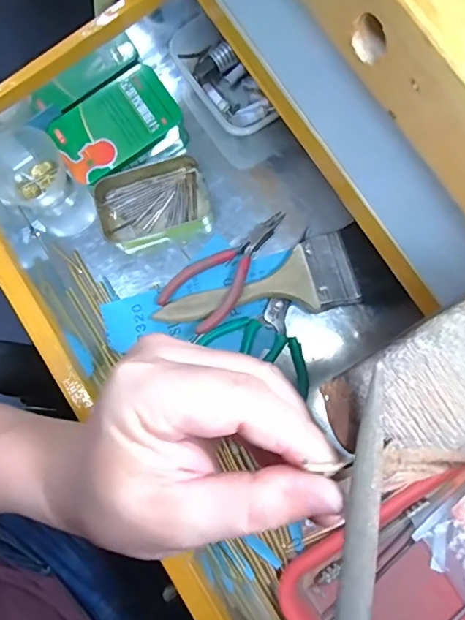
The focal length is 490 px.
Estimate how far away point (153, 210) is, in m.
0.410
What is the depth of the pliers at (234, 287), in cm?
40.5
